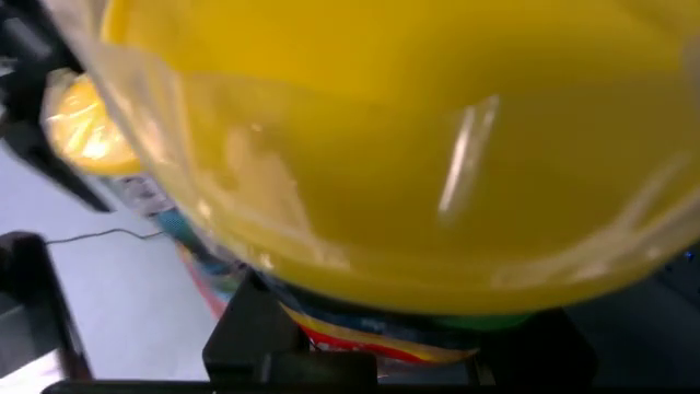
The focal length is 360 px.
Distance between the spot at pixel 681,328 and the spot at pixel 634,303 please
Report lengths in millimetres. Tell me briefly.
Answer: Just about 32 millimeters.
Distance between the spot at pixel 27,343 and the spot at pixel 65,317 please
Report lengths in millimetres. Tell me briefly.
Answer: Just about 41 millimeters.
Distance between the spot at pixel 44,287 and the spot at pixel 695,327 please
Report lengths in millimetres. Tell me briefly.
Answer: Just about 700 millimeters.
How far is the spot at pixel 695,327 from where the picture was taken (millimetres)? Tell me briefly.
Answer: 265 millimeters.
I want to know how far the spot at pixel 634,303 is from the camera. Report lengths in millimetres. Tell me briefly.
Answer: 276 millimeters.
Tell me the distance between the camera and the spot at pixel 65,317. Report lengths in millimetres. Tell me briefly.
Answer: 456 millimeters.
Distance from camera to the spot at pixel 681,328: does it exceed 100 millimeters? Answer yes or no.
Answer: Yes
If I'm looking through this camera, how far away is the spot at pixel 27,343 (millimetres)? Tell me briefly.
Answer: 429 millimeters, roughly.
